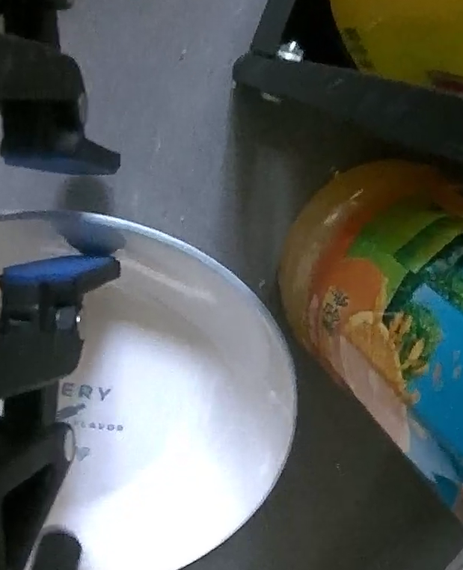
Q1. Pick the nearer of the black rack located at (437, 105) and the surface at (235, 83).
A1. the black rack located at (437, 105)

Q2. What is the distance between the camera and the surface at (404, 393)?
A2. 0.131 meters

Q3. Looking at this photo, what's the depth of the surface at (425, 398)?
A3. 0.124 meters

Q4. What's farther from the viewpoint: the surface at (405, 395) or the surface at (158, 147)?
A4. the surface at (158, 147)

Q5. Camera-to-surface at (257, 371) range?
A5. 0.190 meters

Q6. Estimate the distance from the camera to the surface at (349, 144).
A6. 0.194 meters

